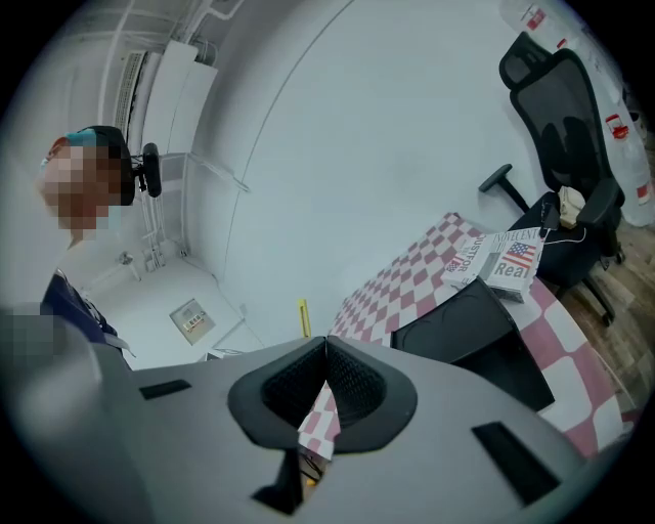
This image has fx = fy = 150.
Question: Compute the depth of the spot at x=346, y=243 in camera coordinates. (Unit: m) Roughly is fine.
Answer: roughly 1.05 m

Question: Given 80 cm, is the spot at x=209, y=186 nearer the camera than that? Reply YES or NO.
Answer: NO

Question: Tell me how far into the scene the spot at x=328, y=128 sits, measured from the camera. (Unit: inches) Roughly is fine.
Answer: roughly 30 in

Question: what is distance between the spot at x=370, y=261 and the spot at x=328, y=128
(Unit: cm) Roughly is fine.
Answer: roughly 90 cm

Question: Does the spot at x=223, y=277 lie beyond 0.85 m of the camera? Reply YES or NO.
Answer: YES

